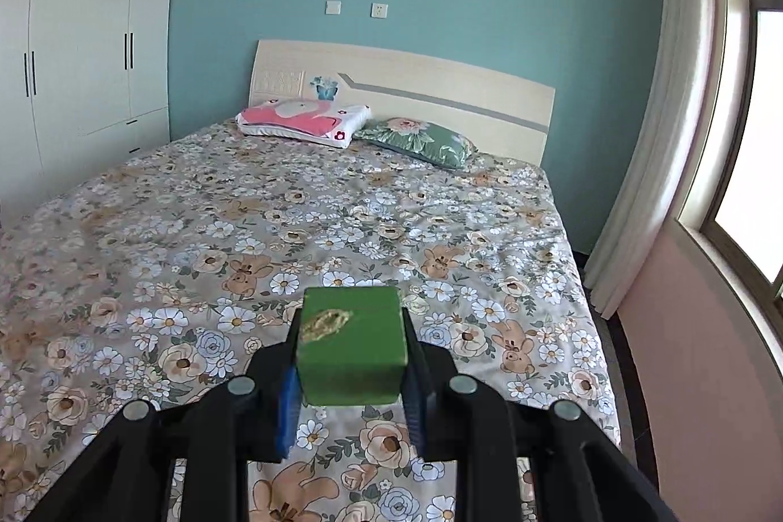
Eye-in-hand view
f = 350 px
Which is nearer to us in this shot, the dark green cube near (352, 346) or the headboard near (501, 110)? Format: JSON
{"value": "dark green cube"}
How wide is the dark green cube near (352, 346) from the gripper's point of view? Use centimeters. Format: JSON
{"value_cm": 2.9}
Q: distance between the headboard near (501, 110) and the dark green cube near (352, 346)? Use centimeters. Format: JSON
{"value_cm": 189.2}
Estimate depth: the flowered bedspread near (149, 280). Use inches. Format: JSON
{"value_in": 27.6}
